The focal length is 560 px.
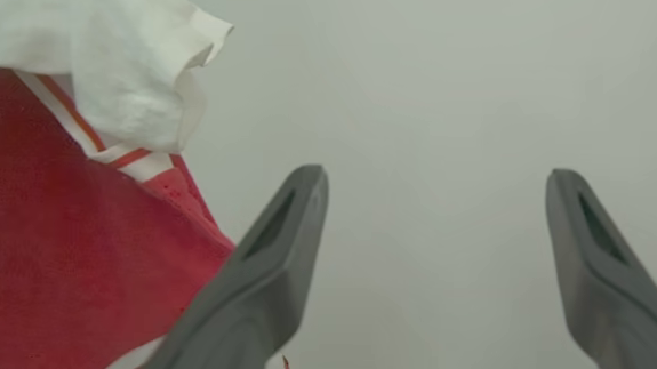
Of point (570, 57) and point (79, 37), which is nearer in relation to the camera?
point (79, 37)

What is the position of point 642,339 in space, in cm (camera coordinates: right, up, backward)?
(3.9, -2.0, -6.5)

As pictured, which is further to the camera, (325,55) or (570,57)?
(325,55)

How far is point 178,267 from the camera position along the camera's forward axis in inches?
9.39

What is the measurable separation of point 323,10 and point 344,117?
0.117m

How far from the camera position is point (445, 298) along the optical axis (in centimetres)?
66.3

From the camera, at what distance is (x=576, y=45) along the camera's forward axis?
494mm

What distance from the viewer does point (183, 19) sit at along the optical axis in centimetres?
20.1

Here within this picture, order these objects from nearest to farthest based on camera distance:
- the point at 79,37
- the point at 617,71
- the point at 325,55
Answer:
the point at 79,37 → the point at 617,71 → the point at 325,55

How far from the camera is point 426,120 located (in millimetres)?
587

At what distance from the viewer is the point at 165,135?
203 mm

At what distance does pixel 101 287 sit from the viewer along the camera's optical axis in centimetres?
24.5

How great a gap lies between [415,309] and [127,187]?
20.29 inches

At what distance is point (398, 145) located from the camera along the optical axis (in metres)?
0.612

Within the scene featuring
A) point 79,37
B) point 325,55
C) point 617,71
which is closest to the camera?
point 79,37

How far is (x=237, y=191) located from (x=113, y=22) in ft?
1.752

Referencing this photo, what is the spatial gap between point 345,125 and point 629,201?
0.317 metres

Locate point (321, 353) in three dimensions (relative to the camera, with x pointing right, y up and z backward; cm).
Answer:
(-0.8, -22.5, -77.2)

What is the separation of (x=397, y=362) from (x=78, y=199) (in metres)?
0.574

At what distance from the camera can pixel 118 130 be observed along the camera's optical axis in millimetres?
202

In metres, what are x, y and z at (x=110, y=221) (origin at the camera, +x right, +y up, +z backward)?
(-0.082, -0.014, -0.235)

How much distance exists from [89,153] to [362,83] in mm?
421
